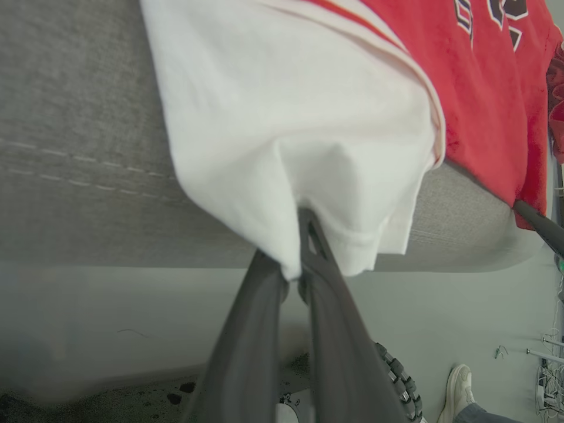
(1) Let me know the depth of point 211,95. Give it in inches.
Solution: It's about 3.2 in away.
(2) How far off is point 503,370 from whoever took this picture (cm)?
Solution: Maybe 144.9 cm.
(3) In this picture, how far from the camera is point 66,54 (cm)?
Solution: 6.2 cm from the camera.
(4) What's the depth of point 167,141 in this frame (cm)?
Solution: Roughly 8.2 cm from the viewpoint.
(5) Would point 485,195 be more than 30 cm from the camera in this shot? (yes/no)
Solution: No
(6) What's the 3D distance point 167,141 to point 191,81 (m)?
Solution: About 0.018 m.
